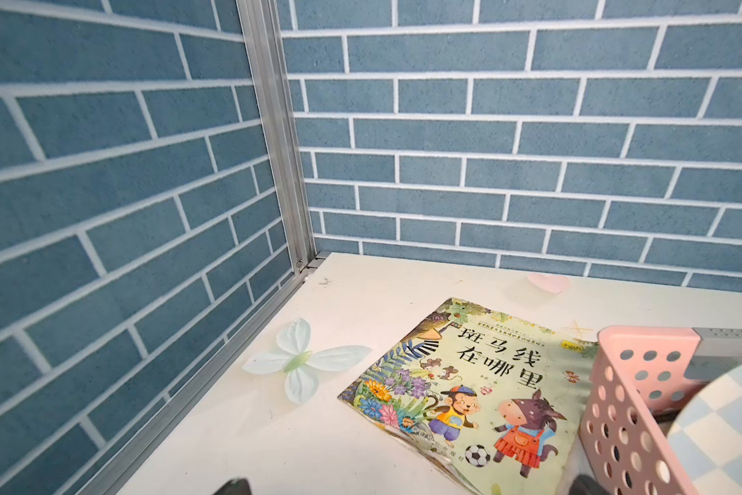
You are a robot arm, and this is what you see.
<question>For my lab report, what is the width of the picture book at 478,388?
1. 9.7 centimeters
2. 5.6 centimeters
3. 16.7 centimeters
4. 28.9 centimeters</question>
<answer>3.</answer>
